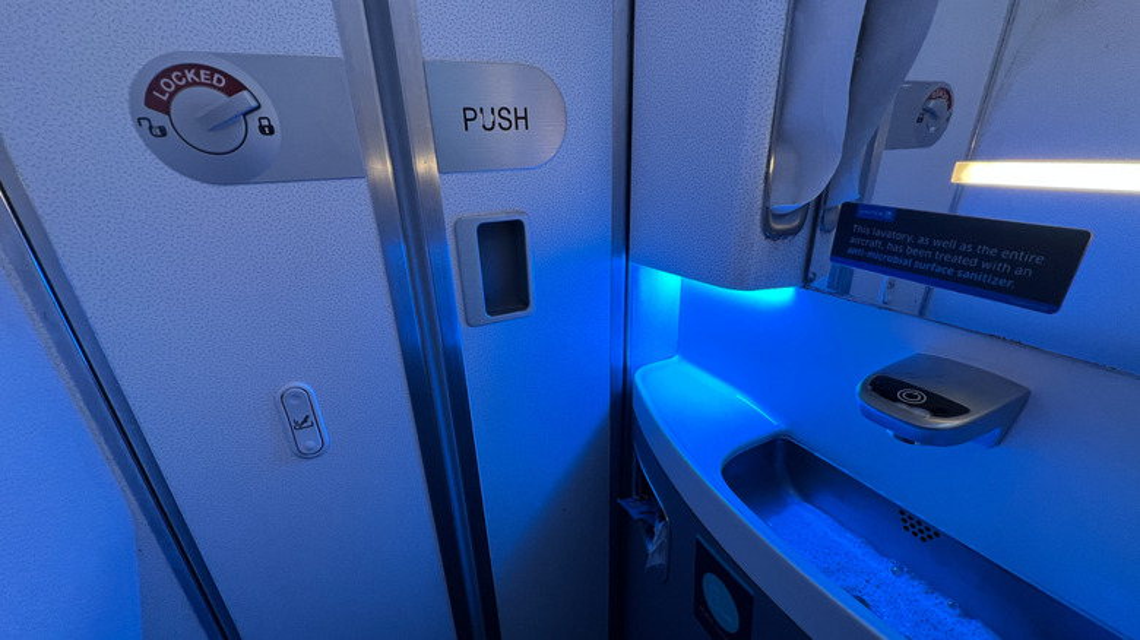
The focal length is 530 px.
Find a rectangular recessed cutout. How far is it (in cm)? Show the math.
Position in the image: (494, 266)
Endpoints: (490, 214), (499, 320)
Size in the image = sqrt((499 - 490)**2 + (320 - 214)**2) = 106 px
True size ~ 8.4 cm
Distance = focal length * true size / size in the image = 530 * 8.4 / 106 = 42.0 cm
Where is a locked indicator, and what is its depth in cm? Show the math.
Position in the image: (205, 117)
Endpoints: (136, 76), (274, 160)
Size in the image = sqrt((274 - 136)**2 + (160 - 76)**2) = 162 px
True size ~ 9.2 cm
Distance = focal length * true size / size in the image = 530 * 9.2 / 162 = 30.1 cm
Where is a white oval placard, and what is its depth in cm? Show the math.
Position in the image: (493, 116)
Endpoints: (428, 101), (564, 129)
Size in the image = sqrt((564 - 428)**2 + (129 - 101)**2) = 139 px
True size ~ 9.6 cm
Distance = focal length * true size / size in the image = 530 * 9.6 / 139 = 36.6 cm
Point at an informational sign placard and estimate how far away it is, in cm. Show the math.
Position in the image: (963, 252)
Endpoints: (838, 234), (1074, 269)
Size in the image = sqrt((1074 - 838)**2 + (269 - 234)**2) = 239 px
True size ~ 13.1 cm
Distance = focal length * true size / size in the image = 530 * 13.1 / 239 = 29.1 cm
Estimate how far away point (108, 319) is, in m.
0.325
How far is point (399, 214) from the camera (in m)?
0.371
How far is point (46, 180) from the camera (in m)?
0.293
